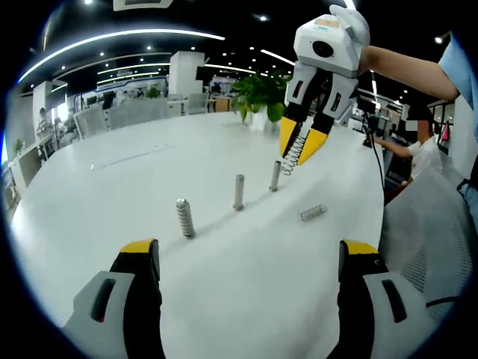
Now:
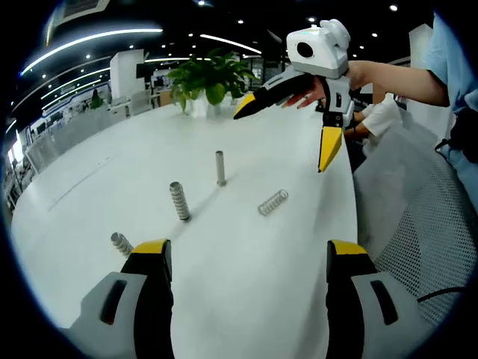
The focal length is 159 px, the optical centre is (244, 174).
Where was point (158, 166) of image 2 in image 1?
[217, 163]
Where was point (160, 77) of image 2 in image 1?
[218, 83]
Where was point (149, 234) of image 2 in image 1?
[202, 214]
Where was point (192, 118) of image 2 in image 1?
[249, 130]
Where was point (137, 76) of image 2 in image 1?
[196, 78]
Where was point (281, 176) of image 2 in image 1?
[323, 195]
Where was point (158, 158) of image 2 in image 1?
[217, 156]
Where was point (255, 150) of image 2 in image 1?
[305, 169]
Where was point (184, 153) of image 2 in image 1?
[241, 158]
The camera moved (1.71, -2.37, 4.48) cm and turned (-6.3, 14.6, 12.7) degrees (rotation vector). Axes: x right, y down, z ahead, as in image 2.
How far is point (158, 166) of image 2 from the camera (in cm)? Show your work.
Same point in image 1: (217, 163)
Lens distortion: too large to triangulate
Estimated depth: about 30.8 cm
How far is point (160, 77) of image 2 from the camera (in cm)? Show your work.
Same point in image 1: (218, 83)
Lens distortion: too large to triangulate
Estimated depth: about 434.7 cm
